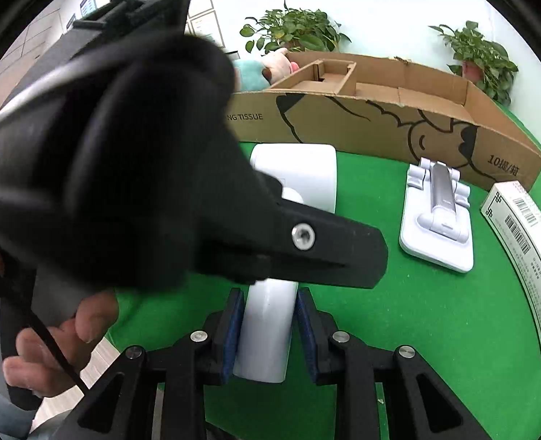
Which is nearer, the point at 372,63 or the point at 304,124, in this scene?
the point at 304,124

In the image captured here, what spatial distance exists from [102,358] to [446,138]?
125.9cm

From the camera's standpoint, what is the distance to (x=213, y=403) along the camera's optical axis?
90 mm

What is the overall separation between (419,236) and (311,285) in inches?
3.18

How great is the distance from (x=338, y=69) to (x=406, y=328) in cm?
43.3

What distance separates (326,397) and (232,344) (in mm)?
60

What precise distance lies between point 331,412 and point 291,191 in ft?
0.420

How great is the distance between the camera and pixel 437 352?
85 mm

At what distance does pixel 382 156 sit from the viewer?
0.200 metres

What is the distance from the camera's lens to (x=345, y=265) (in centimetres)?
5.4

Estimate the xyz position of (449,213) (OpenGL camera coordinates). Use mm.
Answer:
(128, 8, -122)

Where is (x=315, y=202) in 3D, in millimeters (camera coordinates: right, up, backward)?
(27, 11, -133)

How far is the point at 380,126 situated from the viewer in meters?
0.174

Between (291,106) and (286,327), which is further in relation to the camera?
(291,106)

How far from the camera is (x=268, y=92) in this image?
0.195 m

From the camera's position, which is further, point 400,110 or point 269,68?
point 269,68

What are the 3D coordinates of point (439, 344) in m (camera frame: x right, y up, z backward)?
(0.101, -0.071, -0.088)

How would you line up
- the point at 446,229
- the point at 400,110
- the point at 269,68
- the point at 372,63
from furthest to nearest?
the point at 372,63 → the point at 269,68 → the point at 400,110 → the point at 446,229

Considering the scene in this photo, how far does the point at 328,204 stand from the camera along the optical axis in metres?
0.133

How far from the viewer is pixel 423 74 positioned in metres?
0.315

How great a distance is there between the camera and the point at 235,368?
0.279ft

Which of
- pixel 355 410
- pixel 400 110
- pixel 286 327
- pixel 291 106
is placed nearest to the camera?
pixel 355 410

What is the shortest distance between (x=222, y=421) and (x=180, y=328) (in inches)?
2.58
